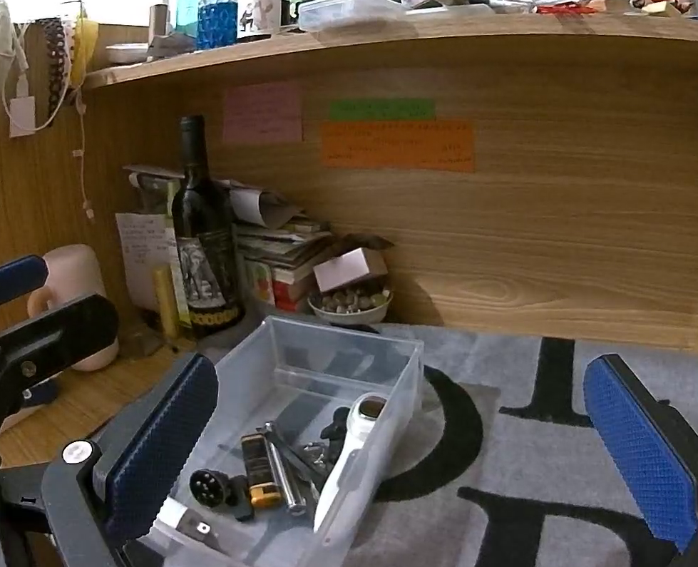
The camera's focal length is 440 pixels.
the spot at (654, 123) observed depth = 37.7cm.
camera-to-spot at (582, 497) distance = 28.3cm.
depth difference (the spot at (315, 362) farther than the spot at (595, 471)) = 14.0cm.
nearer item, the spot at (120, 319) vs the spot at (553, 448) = The spot at (553, 448).
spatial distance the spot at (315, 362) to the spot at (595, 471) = 28.5cm.
